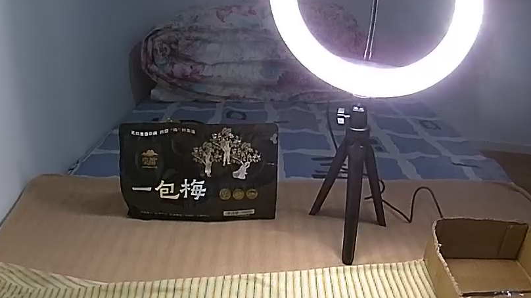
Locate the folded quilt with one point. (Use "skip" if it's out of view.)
(220, 52)
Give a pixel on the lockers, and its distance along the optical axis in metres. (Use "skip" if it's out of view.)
skip
